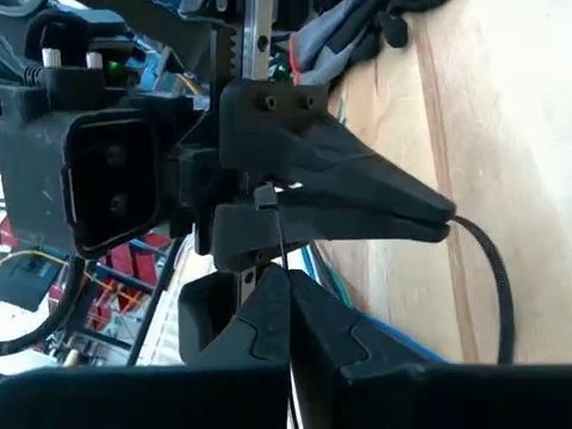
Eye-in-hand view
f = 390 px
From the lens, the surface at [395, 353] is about 6.2 centimetres away.
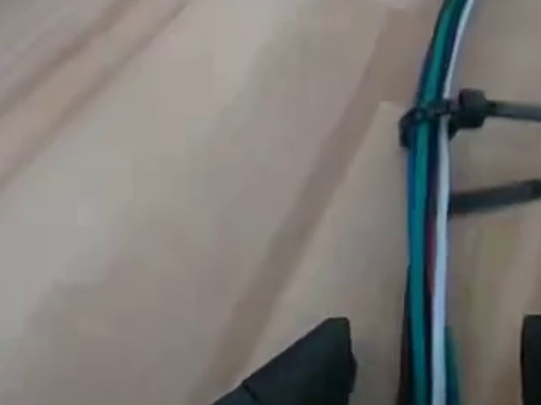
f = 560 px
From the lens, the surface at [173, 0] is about 16.4 centimetres away.
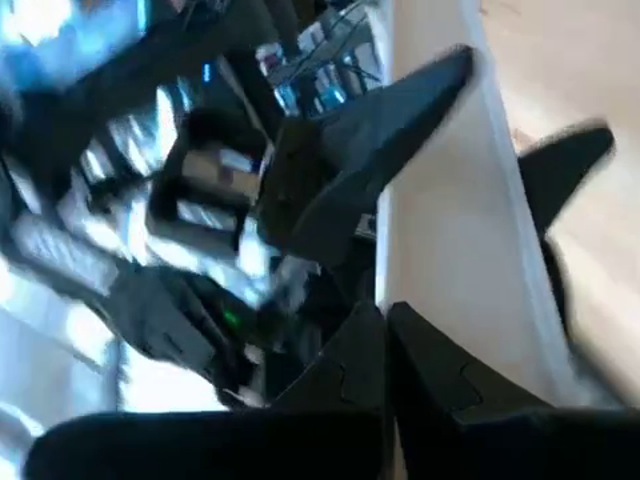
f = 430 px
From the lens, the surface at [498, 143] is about 15.0 centimetres away.
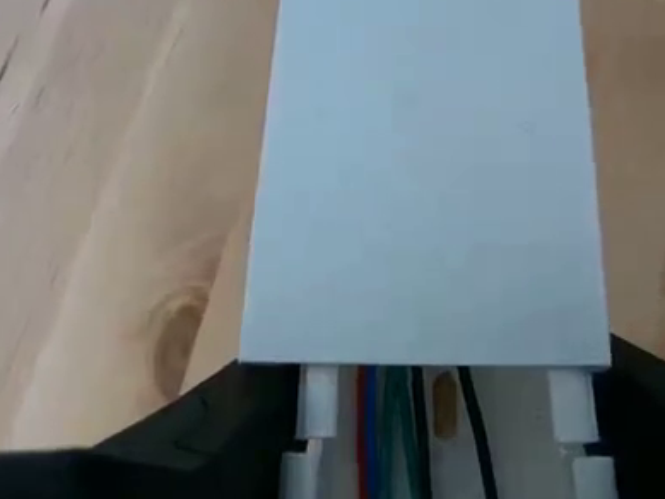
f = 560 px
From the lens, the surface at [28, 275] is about 16.2 centimetres away.
